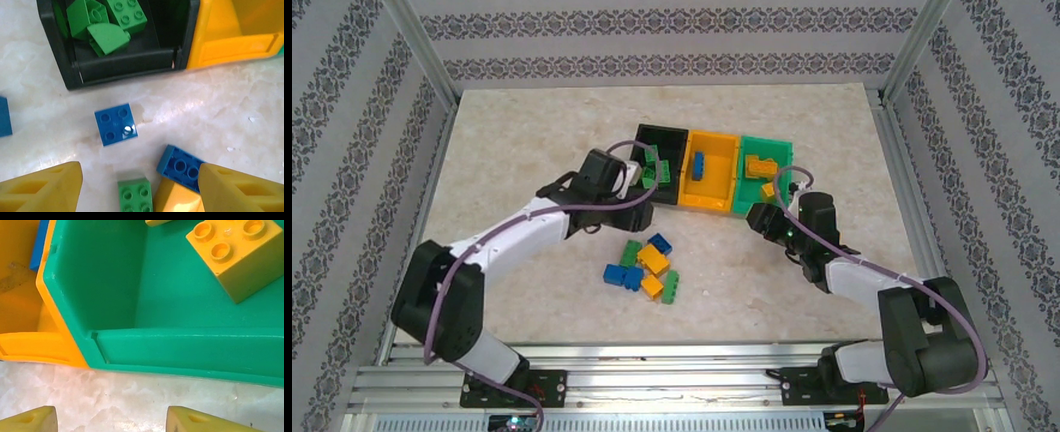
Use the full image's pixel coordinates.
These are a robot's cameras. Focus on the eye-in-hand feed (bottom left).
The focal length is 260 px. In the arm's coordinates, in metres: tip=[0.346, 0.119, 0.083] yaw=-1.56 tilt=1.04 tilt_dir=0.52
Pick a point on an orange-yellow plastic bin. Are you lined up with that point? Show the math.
Orange-yellow plastic bin: at (13, 287)
Where the gripper would land if lowered vertically: (193, 423)
Error right in the picture ~ -0.142 m
Error up in the picture ~ 0.123 m
Picture right, in the arm's axes = (cos(yaw), sin(yaw)) = (cos(-1.56), sin(-1.56)) = (0.011, -1.000)
Picture up, in the arm's axes = (-sin(yaw), cos(yaw)) = (1.000, 0.011)
Move = error right * picture right + error up * picture up = -0.142 * (0.011, -1.000) + 0.123 * (1.000, 0.011) = (0.121, 0.143) m
Target = tip + move = (0.346, 0.119) + (0.121, 0.143) = (0.467, 0.262) m
Length of the move = sqrt(0.121**2 + 0.143**2) = 0.187 m
Lined up (within 0.02 m)? 0.187 >= 0.02, so no
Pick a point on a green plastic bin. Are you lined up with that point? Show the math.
Green plastic bin: at (110, 261)
Where the gripper would land if lowered vertically: (193, 423)
Error right in the picture ~ -0.022 m
Error up in the picture ~ 0.096 m
Picture right, in the arm's axes = (cos(yaw), sin(yaw)) = (cos(-1.56), sin(-1.56)) = (0.011, -1.000)
Picture up, in the arm's axes = (-sin(yaw), cos(yaw)) = (1.000, 0.011)
Move = error right * picture right + error up * picture up = -0.022 * (0.011, -1.000) + 0.096 * (1.000, 0.011) = (0.096, 0.023) m
Target = tip + move = (0.346, 0.119) + (0.096, 0.023) = (0.442, 0.142) m
Length of the move = sqrt(0.096**2 + 0.023**2) = 0.099 m
Lined up (within 0.02 m)? 0.099 >= 0.02, so no
